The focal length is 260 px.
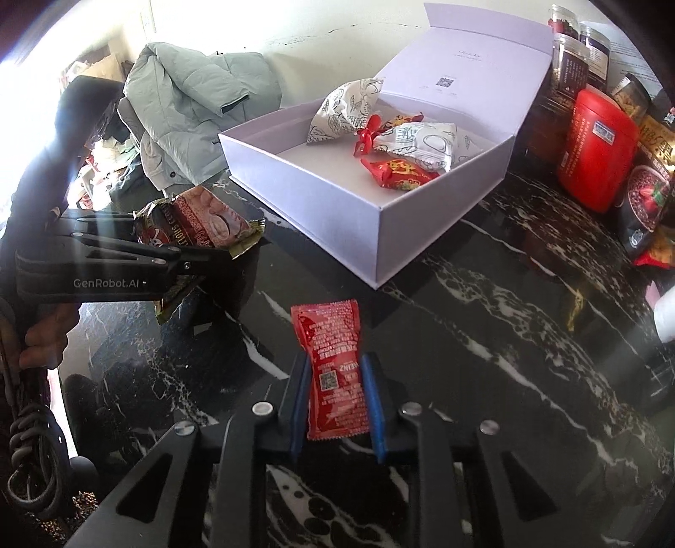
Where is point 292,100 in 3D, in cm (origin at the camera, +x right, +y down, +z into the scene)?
(-14.4, -65.2, 69.9)

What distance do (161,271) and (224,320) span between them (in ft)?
0.202

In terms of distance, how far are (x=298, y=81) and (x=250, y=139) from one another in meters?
0.625

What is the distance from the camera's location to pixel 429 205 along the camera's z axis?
14.0 centimetres

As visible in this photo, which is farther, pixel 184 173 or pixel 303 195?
pixel 184 173

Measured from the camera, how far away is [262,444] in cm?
6.4

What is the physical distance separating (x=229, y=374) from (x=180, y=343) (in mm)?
46

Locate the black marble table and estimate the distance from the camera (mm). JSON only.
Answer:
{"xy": [527, 304], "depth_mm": 143}

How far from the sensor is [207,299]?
0.167 metres

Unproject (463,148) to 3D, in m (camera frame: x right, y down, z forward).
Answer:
(0.135, -0.151, 0.218)

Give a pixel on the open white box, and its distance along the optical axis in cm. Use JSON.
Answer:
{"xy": [422, 223], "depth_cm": 14.8}

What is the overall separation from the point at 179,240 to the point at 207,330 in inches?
2.42

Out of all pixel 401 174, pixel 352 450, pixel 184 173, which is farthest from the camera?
pixel 184 173

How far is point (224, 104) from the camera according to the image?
52.8cm

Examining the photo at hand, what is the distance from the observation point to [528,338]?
12.9 centimetres

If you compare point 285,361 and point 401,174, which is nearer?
point 285,361

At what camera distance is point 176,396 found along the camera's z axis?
0.416ft

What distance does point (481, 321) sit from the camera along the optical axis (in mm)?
140

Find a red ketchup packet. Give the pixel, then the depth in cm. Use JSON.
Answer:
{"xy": [333, 371], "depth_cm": 11.8}

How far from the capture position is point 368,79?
0.211 metres
